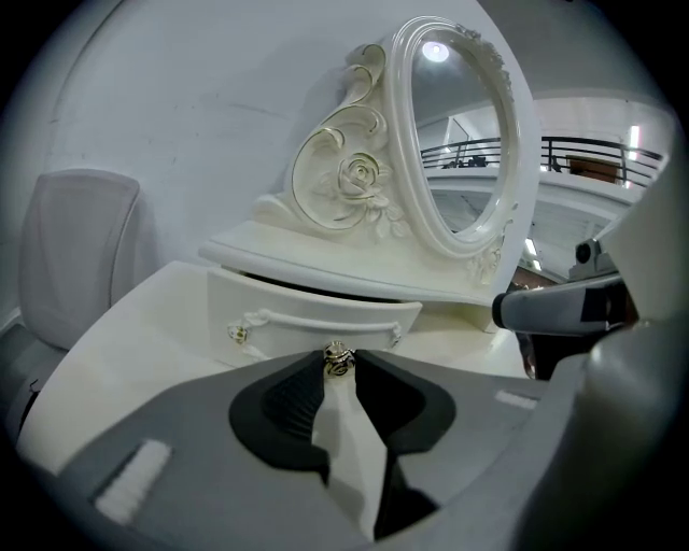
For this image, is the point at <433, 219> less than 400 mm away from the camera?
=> Yes.
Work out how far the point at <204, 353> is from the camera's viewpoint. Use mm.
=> 100 mm.
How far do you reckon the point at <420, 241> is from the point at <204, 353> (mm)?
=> 345 mm.
